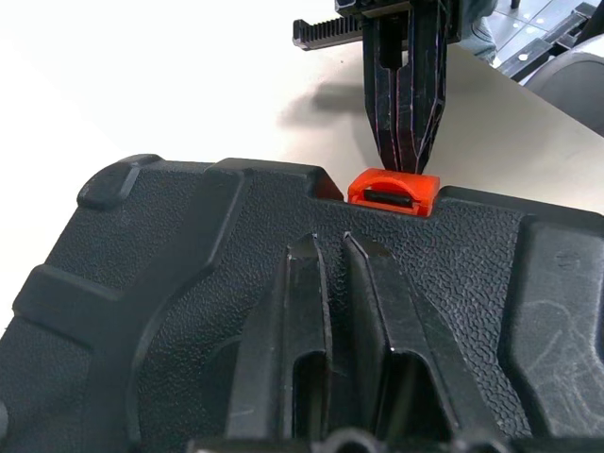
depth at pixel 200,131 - 193 mm.
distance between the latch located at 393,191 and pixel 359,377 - 65 mm.
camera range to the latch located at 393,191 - 122 mm.
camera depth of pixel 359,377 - 78 mm.
